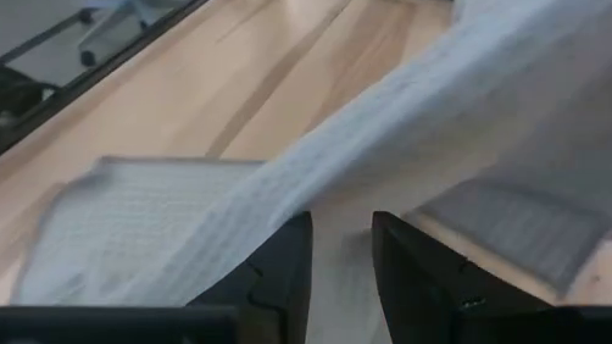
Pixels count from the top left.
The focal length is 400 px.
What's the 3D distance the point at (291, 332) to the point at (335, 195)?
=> 5.0 centimetres
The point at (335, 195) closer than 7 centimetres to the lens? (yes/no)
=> no
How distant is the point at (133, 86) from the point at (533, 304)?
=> 34.7 centimetres
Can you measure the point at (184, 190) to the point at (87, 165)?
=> 7.6 centimetres
